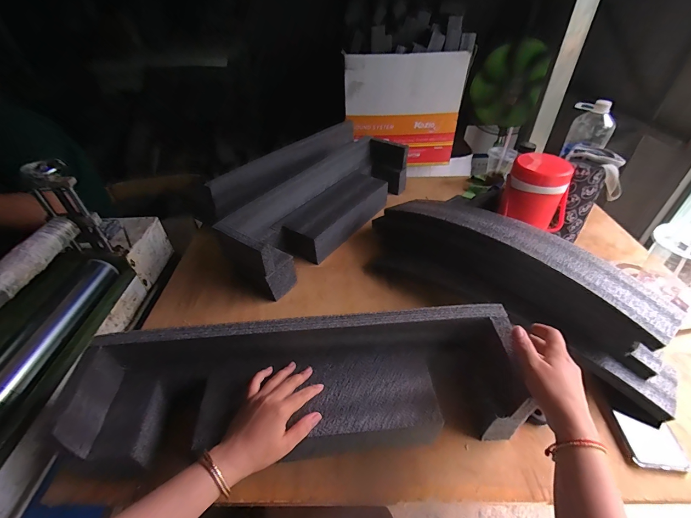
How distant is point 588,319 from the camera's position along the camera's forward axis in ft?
1.78

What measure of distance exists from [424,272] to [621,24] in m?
1.30

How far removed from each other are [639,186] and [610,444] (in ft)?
3.89

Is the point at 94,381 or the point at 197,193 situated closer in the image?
the point at 94,381

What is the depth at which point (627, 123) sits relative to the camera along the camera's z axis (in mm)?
1270

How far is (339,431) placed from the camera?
1.477 ft

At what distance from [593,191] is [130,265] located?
108.6 centimetres

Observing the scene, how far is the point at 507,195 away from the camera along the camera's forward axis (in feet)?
2.53

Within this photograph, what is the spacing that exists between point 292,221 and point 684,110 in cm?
136.5

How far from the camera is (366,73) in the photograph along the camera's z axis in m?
1.28

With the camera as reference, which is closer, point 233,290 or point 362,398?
point 362,398

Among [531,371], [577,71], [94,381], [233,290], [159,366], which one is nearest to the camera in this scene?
[531,371]

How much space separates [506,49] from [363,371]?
1.59m

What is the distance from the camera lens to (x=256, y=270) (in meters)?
0.78

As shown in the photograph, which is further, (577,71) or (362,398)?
(577,71)

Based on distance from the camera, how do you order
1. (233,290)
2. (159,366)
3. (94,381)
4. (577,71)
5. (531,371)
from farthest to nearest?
(577,71) > (233,290) > (159,366) > (94,381) > (531,371)

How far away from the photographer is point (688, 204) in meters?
1.14

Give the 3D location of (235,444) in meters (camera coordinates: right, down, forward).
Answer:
(-0.138, 0.232, 0.407)

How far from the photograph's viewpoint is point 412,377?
50.5cm

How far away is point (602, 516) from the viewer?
28.4cm

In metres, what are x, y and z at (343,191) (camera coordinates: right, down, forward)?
(-0.006, -0.202, 0.970)

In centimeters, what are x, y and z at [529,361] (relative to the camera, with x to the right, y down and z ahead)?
(22.3, 12.4, 39.4)

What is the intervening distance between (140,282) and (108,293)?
8.4cm
